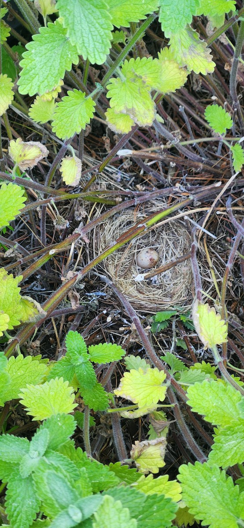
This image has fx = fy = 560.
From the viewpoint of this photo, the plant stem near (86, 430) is 45.7 cm away.
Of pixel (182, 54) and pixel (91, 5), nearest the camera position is pixel (91, 5).
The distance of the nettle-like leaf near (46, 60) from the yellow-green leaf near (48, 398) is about 26.0 cm.
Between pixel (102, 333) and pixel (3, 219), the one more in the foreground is pixel (3, 219).
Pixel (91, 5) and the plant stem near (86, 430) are 32.9 cm apart.
